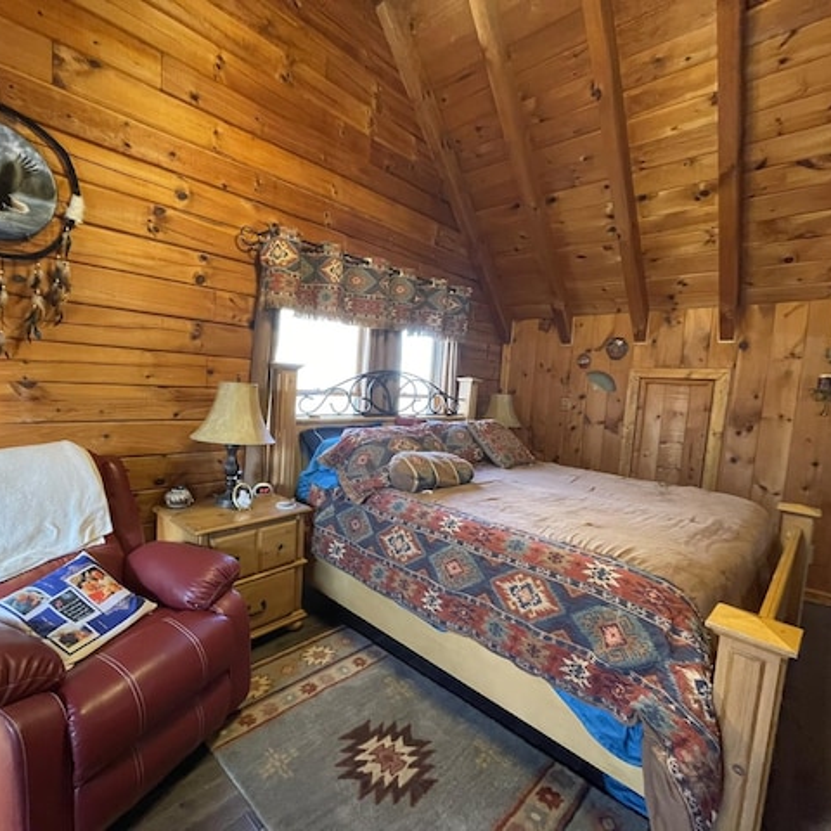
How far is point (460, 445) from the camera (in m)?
3.109
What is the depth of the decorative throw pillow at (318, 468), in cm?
265.1
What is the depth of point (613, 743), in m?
1.416
